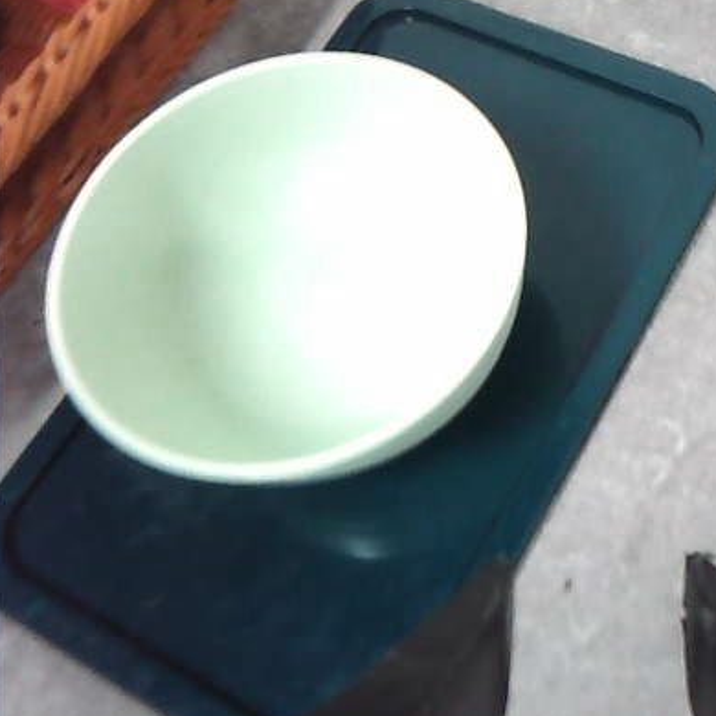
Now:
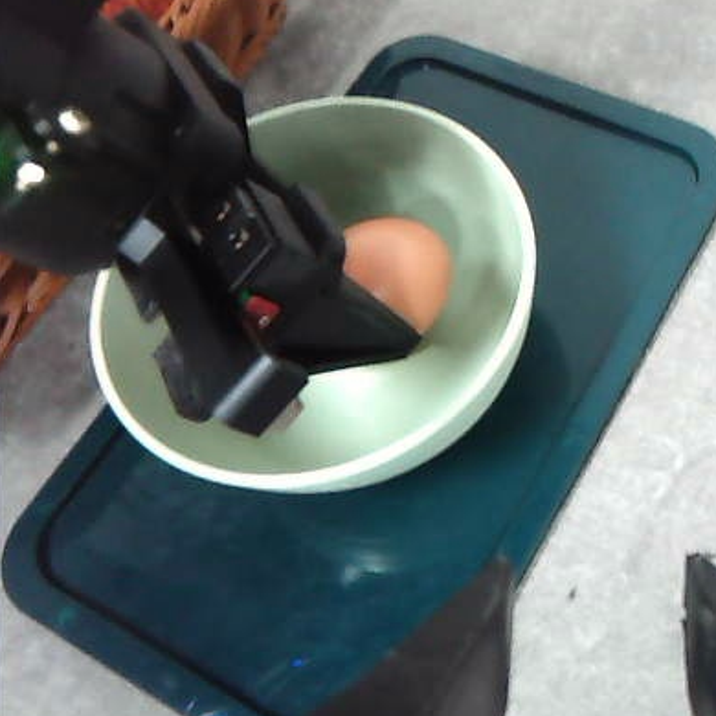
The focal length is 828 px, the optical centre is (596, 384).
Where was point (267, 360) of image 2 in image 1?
moved
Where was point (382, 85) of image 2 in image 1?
[364, 39]
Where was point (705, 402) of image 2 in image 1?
[709, 382]
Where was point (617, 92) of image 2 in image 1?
[615, 46]
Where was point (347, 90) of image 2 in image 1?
[326, 44]
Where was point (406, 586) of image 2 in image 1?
[393, 577]
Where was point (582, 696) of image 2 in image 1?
[579, 693]
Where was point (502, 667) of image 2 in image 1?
on the gripper
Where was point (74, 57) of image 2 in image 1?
moved
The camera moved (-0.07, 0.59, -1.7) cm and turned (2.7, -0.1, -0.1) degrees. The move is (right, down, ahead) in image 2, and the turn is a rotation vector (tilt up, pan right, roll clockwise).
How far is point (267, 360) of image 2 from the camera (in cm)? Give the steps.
In image 1: it moved, so can't triangulate
Depth by eye ≈ 18.8 cm
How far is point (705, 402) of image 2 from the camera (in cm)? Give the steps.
In image 1: (709, 382)
Lens distortion: small
Corrected for the turn = (709, 382) rotated by (-2.7, 0.1, 0.1) degrees = (711, 421)
Shift in y = 421 − 402 = 19 px
Pixels from centre = 421 − 384 = 37 px
Depth = (focal length × move down − pixels from centre × move ahead) ÷ shift = (828 × 0.59 − 37 × (-1.7)) ÷ 19 = (488.52 − (-62.9)) ÷ 19 = 551.42 ÷ 19 = 29.0 cm
